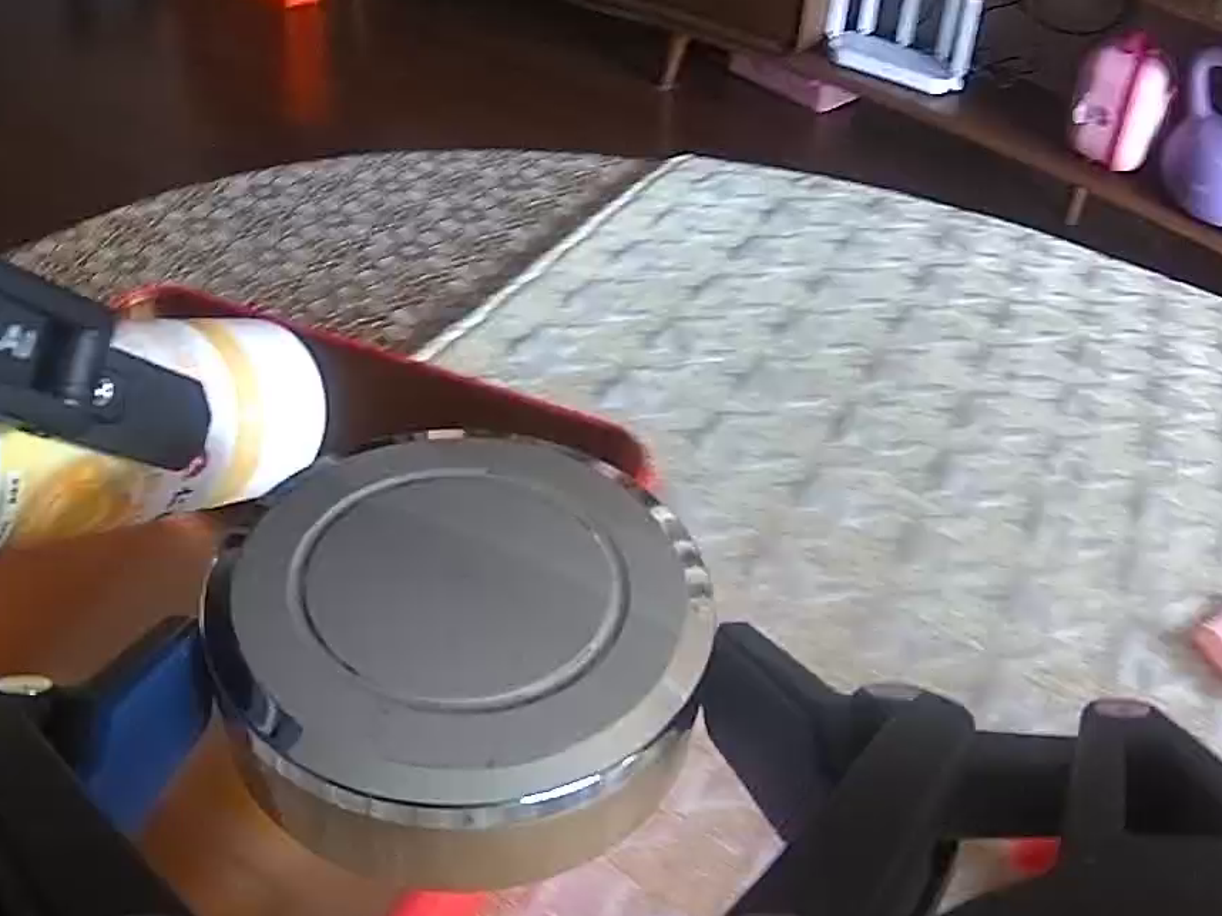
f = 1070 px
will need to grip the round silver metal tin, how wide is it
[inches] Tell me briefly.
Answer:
It's about 2.2 in across.
